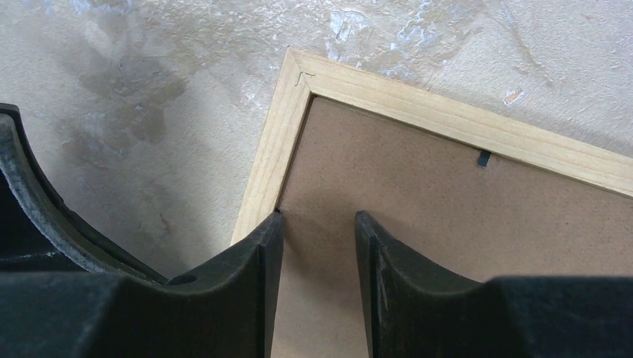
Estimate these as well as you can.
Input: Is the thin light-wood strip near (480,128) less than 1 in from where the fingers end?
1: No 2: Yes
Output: 1
